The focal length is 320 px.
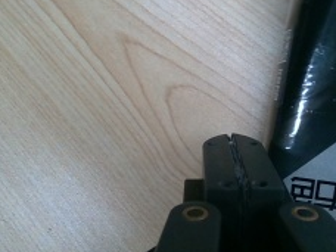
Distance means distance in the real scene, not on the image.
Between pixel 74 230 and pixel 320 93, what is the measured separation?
0.10 metres

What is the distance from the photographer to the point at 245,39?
0.409ft

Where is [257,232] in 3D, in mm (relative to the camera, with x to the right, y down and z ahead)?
(22, 26, 75)

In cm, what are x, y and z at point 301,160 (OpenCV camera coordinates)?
(3.3, 0.8, 7.7)

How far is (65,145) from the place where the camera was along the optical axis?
135mm

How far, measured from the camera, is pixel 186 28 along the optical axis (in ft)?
0.43

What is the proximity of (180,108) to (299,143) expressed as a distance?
0.06m

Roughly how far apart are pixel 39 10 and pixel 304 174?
0.13 m

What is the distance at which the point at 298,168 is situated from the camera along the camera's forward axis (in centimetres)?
7.7

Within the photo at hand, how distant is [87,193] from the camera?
0.13 m

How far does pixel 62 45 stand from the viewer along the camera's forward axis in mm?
143

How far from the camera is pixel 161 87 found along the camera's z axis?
5.10 inches

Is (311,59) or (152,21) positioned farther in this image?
(152,21)

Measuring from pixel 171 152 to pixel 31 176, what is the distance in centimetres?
6.0

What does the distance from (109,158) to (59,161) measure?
0.071ft

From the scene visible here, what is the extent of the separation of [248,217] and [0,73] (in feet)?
0.41

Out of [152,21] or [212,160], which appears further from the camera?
[152,21]

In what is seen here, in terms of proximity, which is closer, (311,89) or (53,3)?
(311,89)

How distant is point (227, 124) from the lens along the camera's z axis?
0.397ft

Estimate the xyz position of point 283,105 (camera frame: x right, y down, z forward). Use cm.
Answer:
(3.0, -0.5, 8.0)

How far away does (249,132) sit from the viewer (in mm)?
119

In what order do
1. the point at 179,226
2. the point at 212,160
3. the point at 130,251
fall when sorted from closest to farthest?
the point at 179,226 → the point at 212,160 → the point at 130,251

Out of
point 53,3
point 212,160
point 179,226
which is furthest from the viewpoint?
point 53,3
